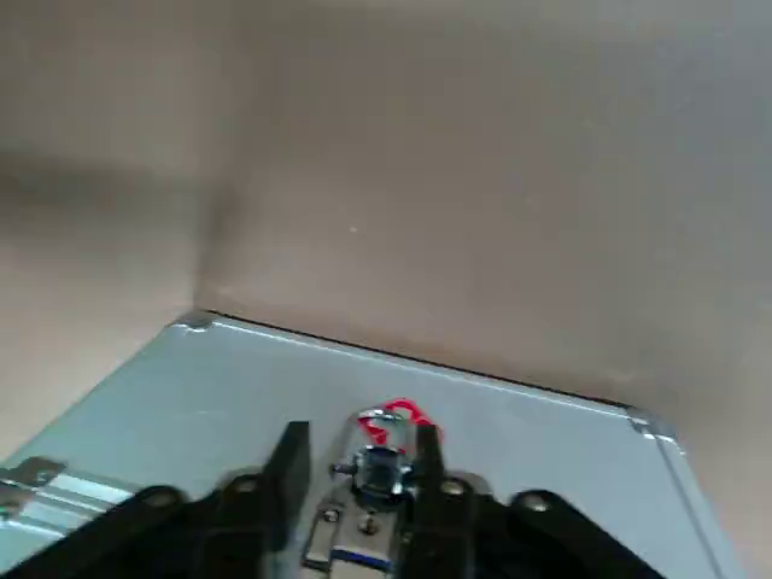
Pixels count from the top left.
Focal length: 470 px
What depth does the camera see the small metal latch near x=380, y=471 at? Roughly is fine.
Around 15 cm

